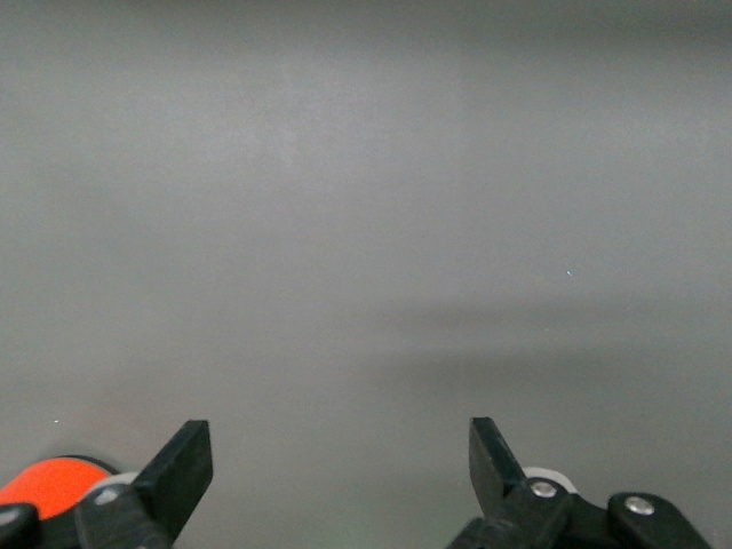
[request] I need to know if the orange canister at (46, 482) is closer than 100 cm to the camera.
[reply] yes
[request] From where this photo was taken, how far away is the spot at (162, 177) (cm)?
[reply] Close to 55.2 cm.
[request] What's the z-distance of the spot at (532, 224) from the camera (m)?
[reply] Roughly 0.550 m.
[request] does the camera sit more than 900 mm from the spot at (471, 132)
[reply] no
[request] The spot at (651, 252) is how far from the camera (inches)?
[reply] Looks like 21.7 in.
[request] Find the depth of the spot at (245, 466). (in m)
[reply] Maybe 0.618 m.
